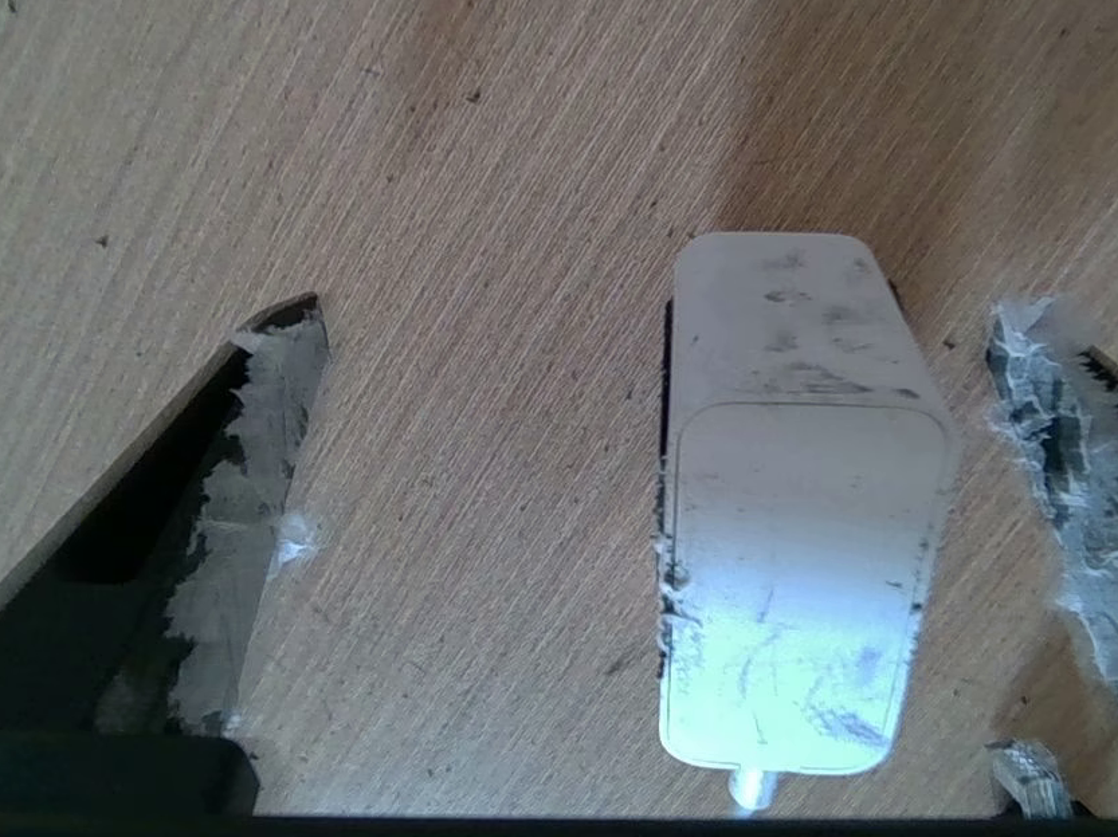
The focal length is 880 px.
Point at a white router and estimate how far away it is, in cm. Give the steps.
Pixel: (808, 432)
Edge pixels: (659, 516), (939, 530)
Size in pixels = √((939 − 659)² + (530 − 516)²) = 280 px
True size ≈ 2.7 cm
Depth = focal length × true size ÷ size in pixels = 880 × 2.7 ÷ 280 = 8.5 cm
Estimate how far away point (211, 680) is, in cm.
8.1
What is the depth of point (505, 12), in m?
0.14
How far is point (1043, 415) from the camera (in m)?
0.10
